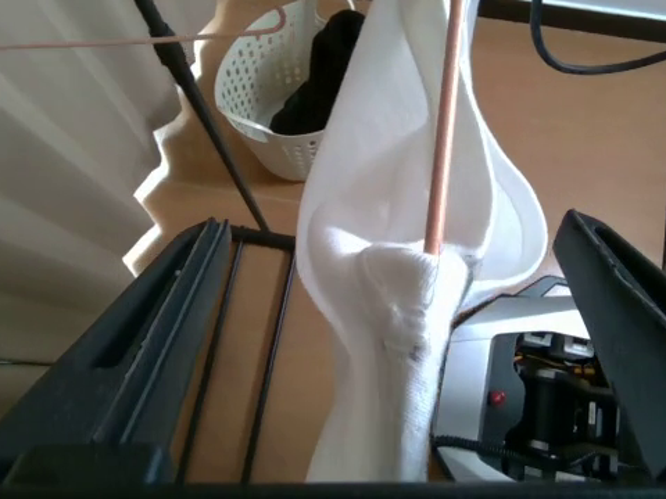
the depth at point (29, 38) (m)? 0.857 m
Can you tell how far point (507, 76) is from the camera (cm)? 151.7 cm
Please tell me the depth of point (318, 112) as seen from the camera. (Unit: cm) 134.3 cm
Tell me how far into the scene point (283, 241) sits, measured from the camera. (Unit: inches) 52.8 in
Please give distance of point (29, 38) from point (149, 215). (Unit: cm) 63.0 cm
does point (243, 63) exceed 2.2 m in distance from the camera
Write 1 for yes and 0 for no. 0
